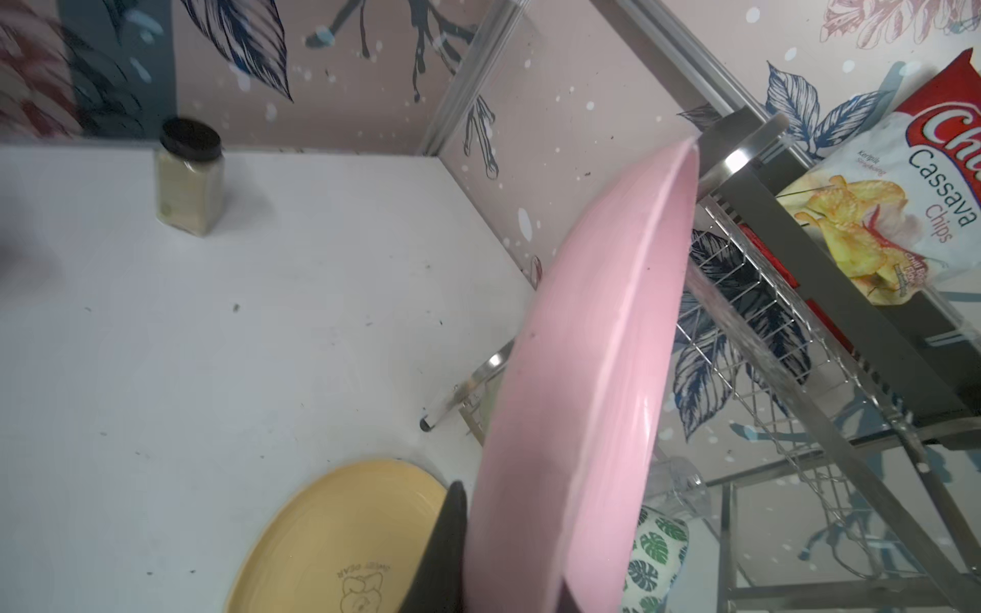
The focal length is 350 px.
Input: Whats the length of the jar
Answer in a sentence.
Output: The real-world length of the jar comes to approximately 4.2 inches.
Input: Camera distance of the jar? Answer in a sentence.
Output: The distance from the camera to the jar is 12.5 inches.
Input: How far back from the lens is the tan-yellow plate? Answer in a sentence.
Output: From the lens, the tan-yellow plate is about 11.4 inches away.
